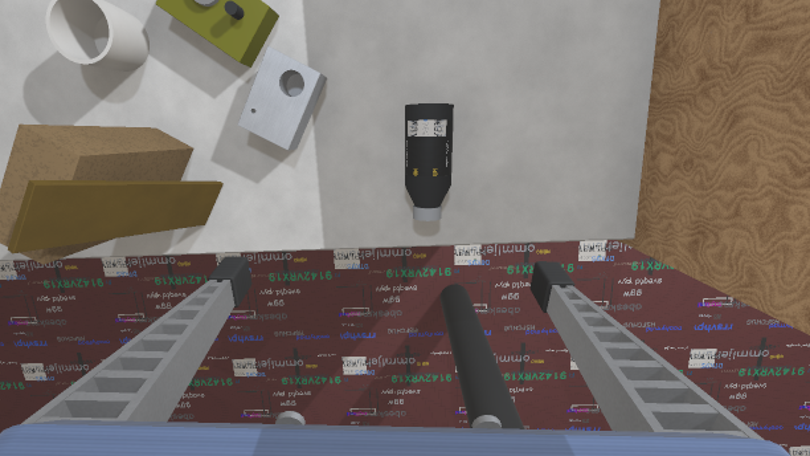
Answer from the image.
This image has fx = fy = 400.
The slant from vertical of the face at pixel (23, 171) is 90 degrees.
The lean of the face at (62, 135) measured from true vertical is 0 degrees.
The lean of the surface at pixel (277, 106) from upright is 90 degrees.
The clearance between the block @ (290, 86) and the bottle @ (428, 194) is 86 mm.
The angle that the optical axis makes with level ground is 77 degrees.
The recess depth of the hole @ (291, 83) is 26 mm.
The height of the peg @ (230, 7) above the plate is 16 mm.
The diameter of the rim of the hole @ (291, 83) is 25 mm.
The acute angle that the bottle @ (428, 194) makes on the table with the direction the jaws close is 89 degrees.
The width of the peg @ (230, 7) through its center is 12 mm.
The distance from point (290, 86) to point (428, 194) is 180 mm.
